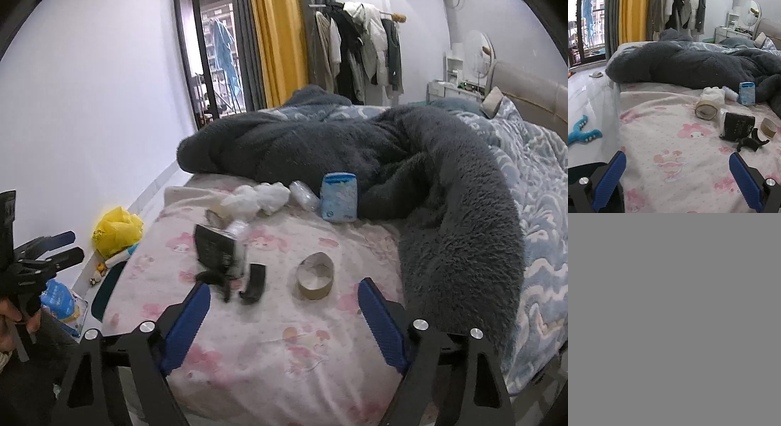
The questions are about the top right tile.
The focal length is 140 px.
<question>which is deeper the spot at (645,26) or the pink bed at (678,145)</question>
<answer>spot at (645,26)</answer>
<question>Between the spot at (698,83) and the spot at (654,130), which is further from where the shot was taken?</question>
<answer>spot at (698,83)</answer>
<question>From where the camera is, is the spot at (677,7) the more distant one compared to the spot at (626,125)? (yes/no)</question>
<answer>yes</answer>
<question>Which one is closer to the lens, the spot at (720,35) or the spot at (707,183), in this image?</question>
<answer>spot at (707,183)</answer>
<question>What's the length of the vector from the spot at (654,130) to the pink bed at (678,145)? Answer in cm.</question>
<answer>6.2</answer>
